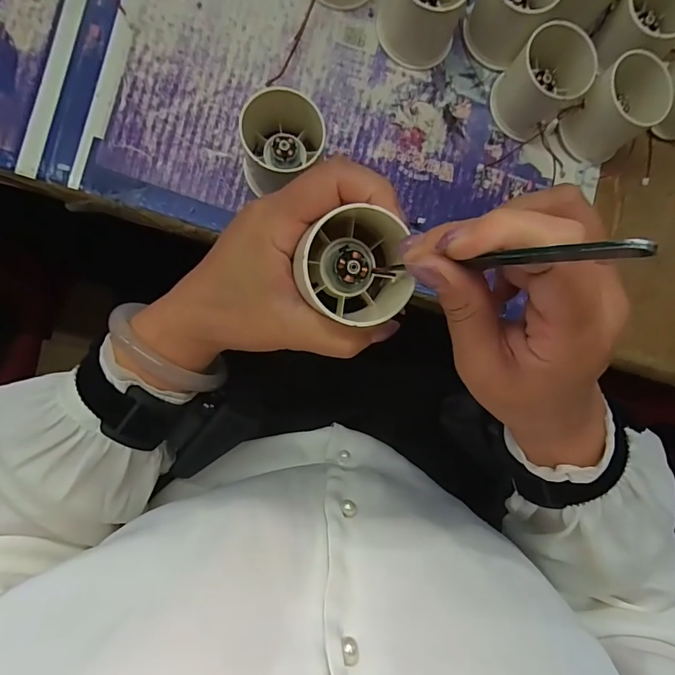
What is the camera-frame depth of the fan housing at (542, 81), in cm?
30.6
